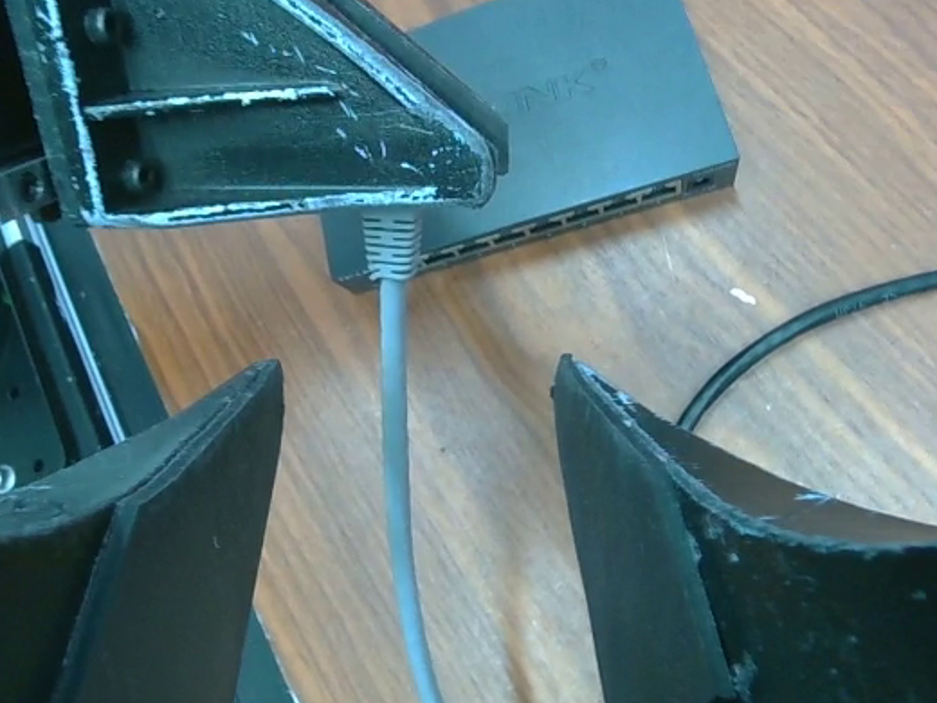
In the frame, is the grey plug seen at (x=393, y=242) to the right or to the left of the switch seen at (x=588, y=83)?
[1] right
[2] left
2
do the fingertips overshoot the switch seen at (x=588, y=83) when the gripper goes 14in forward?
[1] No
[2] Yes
2
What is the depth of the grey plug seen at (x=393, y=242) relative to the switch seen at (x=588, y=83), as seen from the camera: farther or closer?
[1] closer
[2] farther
1
